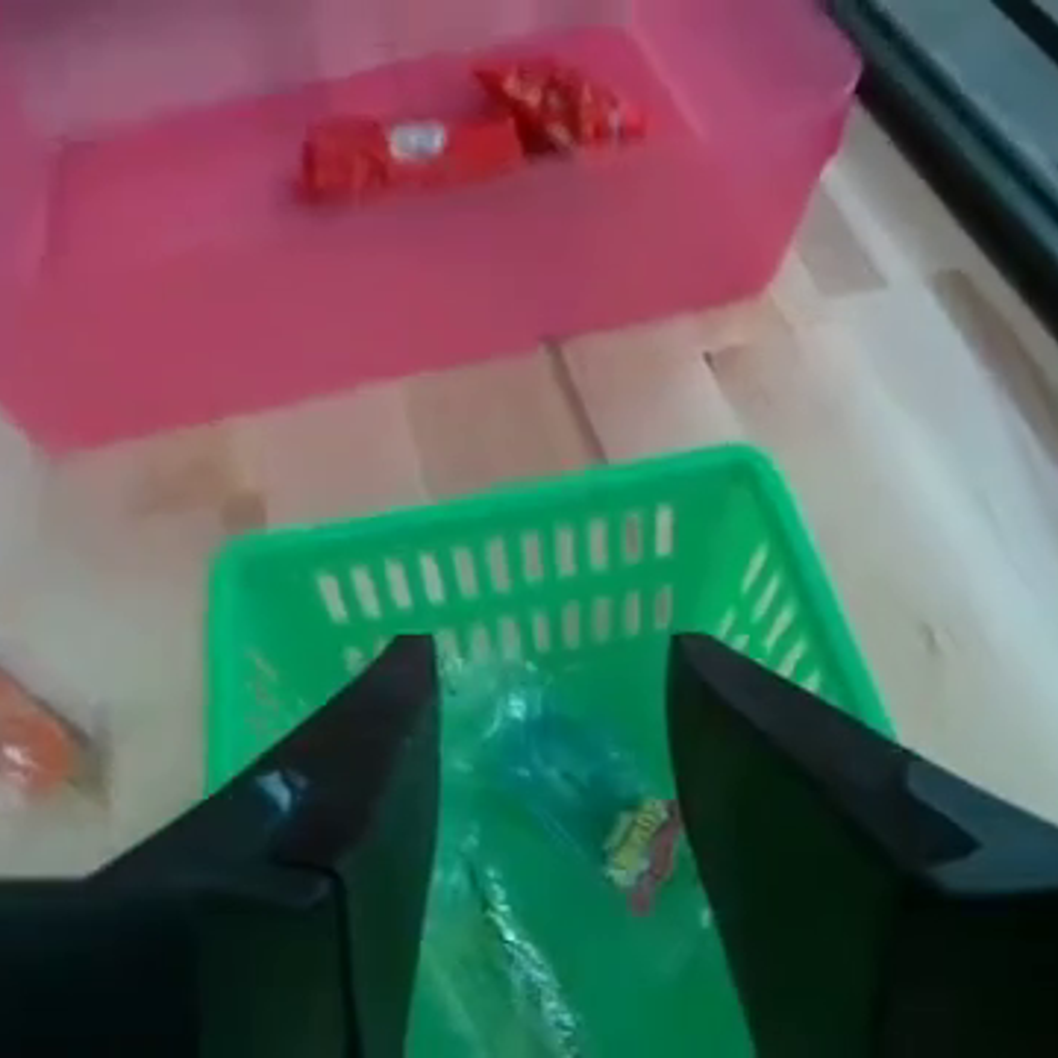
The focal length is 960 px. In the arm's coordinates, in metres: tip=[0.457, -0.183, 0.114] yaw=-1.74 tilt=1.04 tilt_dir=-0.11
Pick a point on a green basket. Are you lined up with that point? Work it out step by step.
Green basket: at (521, 589)
Going straight down, the gripper lands at: (588, 943)
Offset right in the image ≈ -0.010 m
Offset up in the image ≈ 0.063 m
Image right, in the arm's axes = (cos(yaw), sin(yaw)) = (cos(-1.74), sin(-1.74)) = (-0.168, -0.986)
Image up, in the arm's axes = (-sin(yaw), cos(yaw)) = (0.986, -0.168)
Move = offset right · image right + offset up · image up = -0.010 · (-0.168, -0.986) + 0.063 · (0.986, -0.168) = (0.064, -0.001) m
New position = tip + move = (0.457, -0.183) + (0.064, -0.001) = (0.521, -0.184) m
Distance to move = √(0.064² + (-0.001)²) = 0.064 m
Lined up (within 0.02 m)? 0.064 ≥ 0.02, so no
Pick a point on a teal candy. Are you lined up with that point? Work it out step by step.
Teal candy: at (515, 771)
Going straight down, the gripper lands at: (588, 943)
Offset right in the image ≈ -0.013 m
Offset up in the image ≈ 0.034 m
Image right, in the arm's axes = (cos(yaw), sin(yaw)) = (cos(-1.74), sin(-1.74)) = (-0.168, -0.986)
Image up, in the arm's axes = (-sin(yaw), cos(yaw)) = (0.986, -0.168)
Move = offset right · image right + offset up · image up = -0.013 · (-0.168, -0.986) + 0.034 · (0.986, -0.168) = (0.036, 0.007) m
New position = tip + move = (0.457, -0.183) + (0.036, 0.007) = (0.493, -0.176) m
Distance to move = √(0.036² + 0.007²) = 0.037 m
Lined up (within 0.02 m)? 0.037 ≥ 0.02, so no
